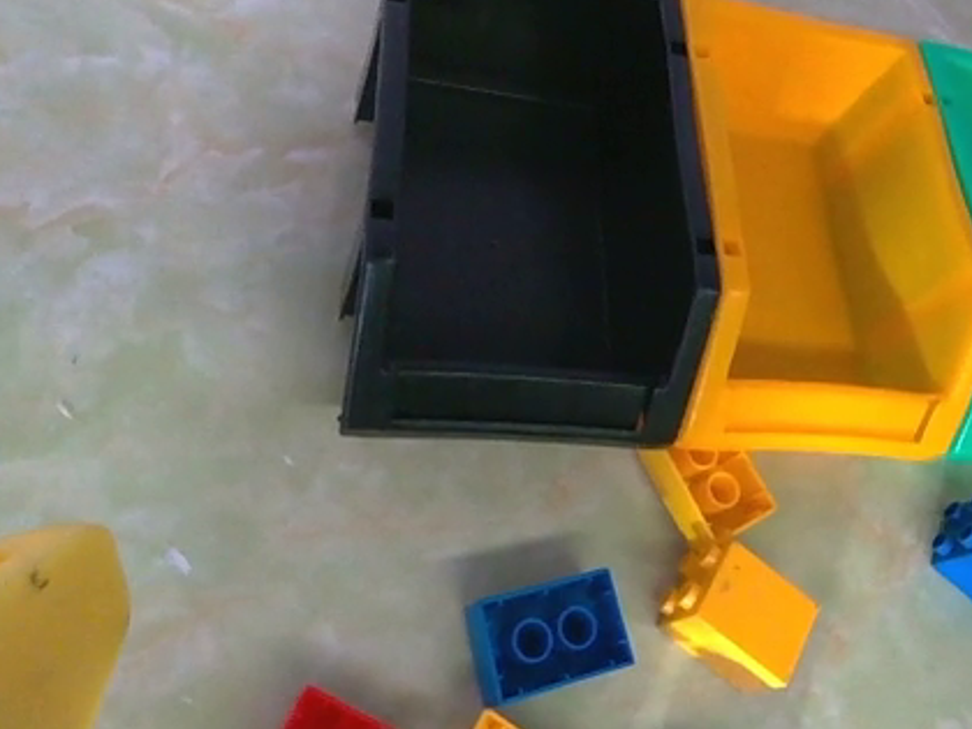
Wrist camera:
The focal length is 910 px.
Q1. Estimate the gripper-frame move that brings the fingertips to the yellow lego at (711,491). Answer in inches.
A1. right by 2; down by 7; forward by 7

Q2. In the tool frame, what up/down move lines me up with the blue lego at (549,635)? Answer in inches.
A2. down by 7

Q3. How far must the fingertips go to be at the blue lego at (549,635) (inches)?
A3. 9

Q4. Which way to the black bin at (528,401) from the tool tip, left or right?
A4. left

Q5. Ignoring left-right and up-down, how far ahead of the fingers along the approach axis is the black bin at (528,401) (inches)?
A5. 7

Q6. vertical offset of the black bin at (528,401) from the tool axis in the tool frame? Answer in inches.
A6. down by 5

